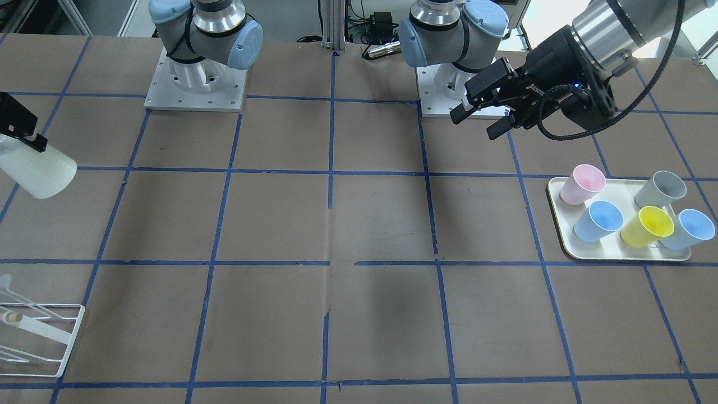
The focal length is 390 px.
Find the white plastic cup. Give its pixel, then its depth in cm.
(45, 174), 57.2 cm
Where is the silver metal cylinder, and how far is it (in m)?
(389, 48), 1.180 m
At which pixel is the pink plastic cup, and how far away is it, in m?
(587, 180), 0.936 m
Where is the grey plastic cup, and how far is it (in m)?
(664, 187), 0.931 m
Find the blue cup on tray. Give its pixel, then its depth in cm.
(601, 218), 89.6 cm
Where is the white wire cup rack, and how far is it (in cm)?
(35, 338), 74.0 cm
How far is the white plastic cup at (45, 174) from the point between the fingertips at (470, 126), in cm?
63.0
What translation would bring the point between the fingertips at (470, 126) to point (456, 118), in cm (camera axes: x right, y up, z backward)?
-3.1, 0.3, 4.0
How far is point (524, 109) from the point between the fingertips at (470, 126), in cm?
7.7
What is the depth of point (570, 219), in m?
0.928
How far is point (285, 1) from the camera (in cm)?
235.8
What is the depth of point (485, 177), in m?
0.985
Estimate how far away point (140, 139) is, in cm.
99.0
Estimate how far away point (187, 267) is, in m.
0.832
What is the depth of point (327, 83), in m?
1.113
